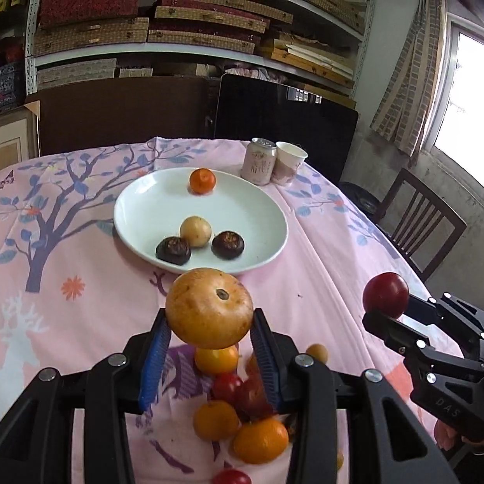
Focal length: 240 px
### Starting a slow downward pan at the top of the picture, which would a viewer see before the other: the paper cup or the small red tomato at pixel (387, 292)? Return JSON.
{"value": "the paper cup"}

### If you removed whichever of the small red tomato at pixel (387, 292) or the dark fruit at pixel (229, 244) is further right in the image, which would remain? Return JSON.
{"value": "the dark fruit"}

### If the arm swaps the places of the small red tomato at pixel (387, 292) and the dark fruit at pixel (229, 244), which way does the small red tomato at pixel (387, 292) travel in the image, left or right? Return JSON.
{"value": "left"}

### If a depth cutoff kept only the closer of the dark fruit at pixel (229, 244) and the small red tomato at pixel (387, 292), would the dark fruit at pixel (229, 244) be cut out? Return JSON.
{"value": "yes"}

